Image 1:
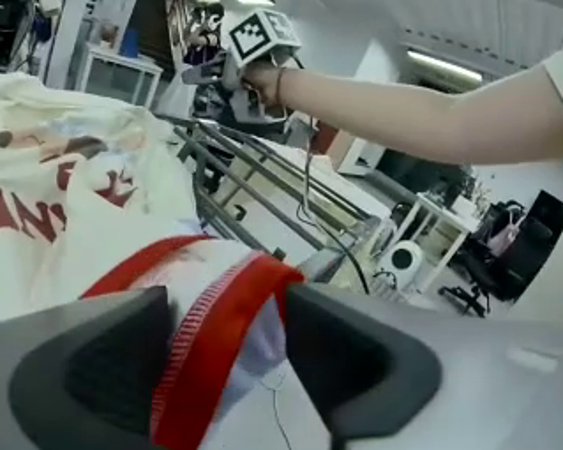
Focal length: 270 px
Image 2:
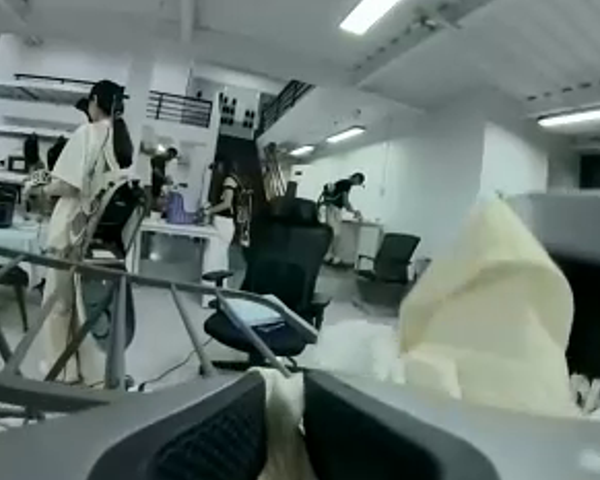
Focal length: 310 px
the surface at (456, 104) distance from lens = 3.56 meters
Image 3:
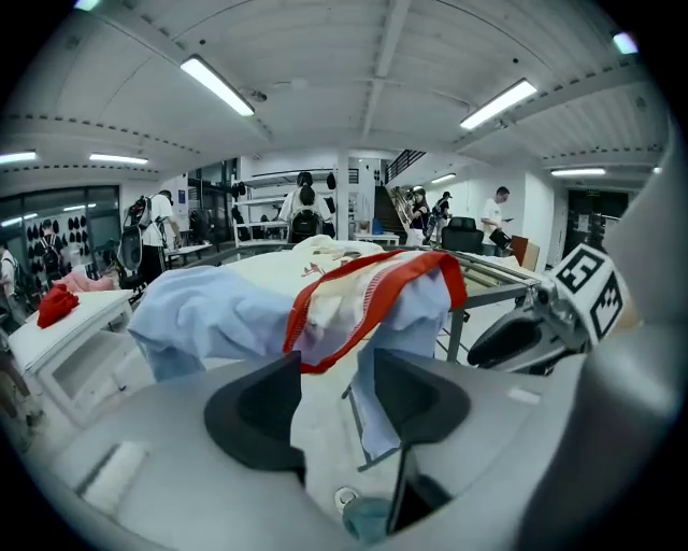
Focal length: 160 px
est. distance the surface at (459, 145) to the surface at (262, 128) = 3.93 meters
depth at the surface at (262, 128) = 2.30 meters
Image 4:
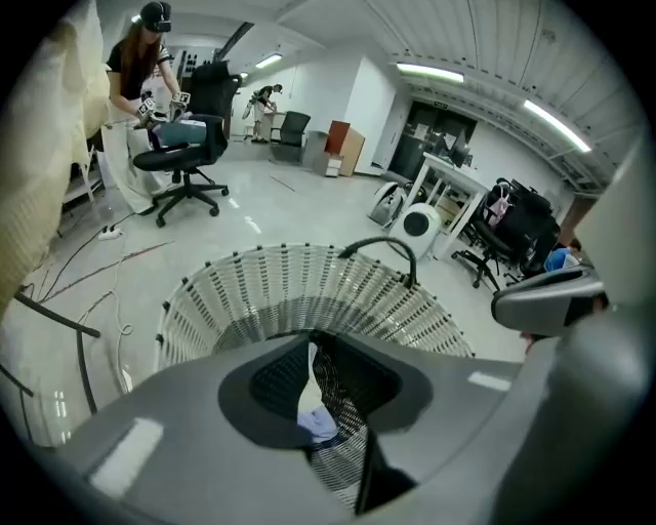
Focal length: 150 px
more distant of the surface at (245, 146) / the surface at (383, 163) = the surface at (383, 163)
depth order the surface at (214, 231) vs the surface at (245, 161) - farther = the surface at (245, 161)
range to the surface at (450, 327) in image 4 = 0.21 meters
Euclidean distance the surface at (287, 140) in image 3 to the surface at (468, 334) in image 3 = 4.34 meters
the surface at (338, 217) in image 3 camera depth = 3.20 meters
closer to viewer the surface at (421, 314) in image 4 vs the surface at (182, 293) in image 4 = the surface at (182, 293) in image 4
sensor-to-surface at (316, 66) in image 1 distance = 4.09 meters
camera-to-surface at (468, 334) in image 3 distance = 1.31 meters
